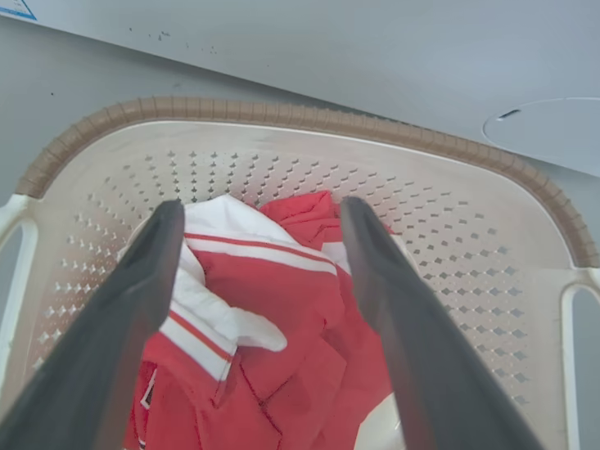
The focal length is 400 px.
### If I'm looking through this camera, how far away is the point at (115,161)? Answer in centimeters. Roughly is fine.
22cm

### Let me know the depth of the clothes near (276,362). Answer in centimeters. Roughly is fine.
25cm

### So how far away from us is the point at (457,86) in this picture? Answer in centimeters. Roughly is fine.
29cm

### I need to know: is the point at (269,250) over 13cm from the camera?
Yes

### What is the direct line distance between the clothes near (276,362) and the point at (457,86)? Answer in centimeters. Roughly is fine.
22cm

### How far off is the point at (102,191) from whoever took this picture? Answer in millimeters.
229mm

